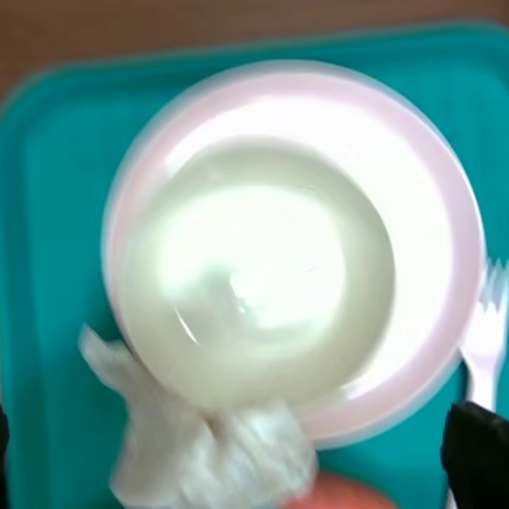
- sideways alignment to the white plastic fork (cm): right: 13.4
- the white napkin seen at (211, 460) up/down from approach axis (gripper frame) (cm): down: 6.9
- shift to point the fingers at the round white bowl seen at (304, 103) (cm): right: 4.0, then up: 3.9
- L/R offset from the gripper to the white napkin (cm): left: 0.4
